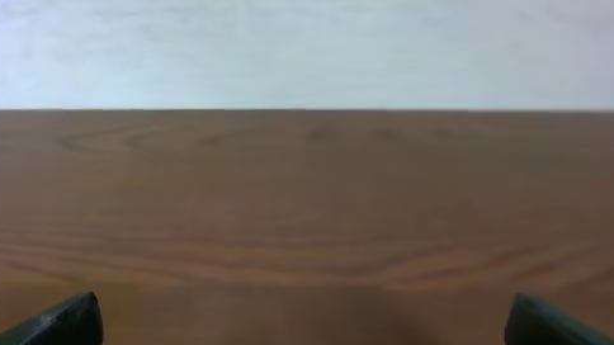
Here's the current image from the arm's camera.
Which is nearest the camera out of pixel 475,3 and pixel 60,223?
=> Pixel 60,223.
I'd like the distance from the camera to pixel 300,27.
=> 55.4 cm.
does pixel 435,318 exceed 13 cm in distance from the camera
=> Yes.
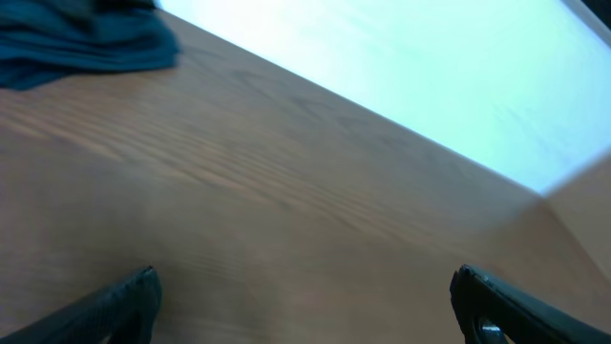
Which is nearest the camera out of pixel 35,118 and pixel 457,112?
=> Pixel 35,118.
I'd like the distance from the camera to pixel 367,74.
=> 63.3 cm.
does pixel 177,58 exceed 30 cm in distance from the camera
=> Yes.
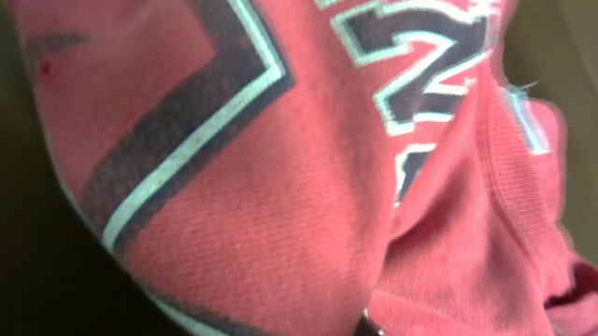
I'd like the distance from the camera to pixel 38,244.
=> 8.1 cm.
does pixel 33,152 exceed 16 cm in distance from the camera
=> No.
